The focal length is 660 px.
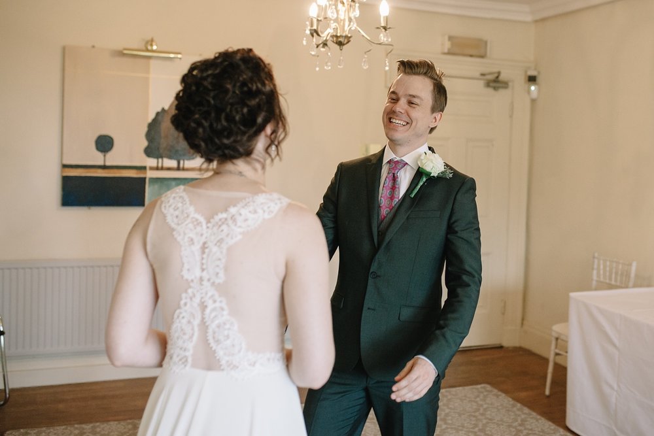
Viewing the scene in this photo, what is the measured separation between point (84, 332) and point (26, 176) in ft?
3.64

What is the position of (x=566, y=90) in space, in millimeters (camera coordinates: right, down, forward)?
(1870, -998, 5152)

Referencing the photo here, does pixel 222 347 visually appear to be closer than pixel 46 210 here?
Yes

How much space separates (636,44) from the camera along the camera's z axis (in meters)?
4.49

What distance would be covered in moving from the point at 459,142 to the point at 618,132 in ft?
4.06

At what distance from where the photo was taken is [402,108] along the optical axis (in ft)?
7.24

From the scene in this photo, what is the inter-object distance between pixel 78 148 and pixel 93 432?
1.86 meters

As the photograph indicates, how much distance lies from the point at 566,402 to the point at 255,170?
11.5 ft

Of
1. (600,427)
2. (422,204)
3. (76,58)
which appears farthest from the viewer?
(76,58)

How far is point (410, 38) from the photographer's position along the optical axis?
17.0 feet

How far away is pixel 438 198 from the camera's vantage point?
6.97 ft

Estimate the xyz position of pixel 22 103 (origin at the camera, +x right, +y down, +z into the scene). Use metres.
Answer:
(-1.99, -0.75, 4.30)

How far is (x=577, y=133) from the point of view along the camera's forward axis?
503 centimetres

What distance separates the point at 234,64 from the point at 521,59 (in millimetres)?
4674

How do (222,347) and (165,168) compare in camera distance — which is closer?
(222,347)

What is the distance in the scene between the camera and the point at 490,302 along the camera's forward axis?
562 centimetres

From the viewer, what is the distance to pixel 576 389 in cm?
369

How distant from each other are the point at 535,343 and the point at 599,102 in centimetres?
201

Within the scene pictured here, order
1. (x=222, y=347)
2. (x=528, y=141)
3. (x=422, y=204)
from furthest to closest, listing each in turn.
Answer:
(x=528, y=141)
(x=422, y=204)
(x=222, y=347)

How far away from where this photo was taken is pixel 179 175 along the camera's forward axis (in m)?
4.65

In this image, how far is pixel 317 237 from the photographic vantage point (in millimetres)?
1377

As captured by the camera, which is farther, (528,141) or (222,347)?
(528,141)

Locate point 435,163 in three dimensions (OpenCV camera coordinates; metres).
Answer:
(0.35, -0.17, 2.10)
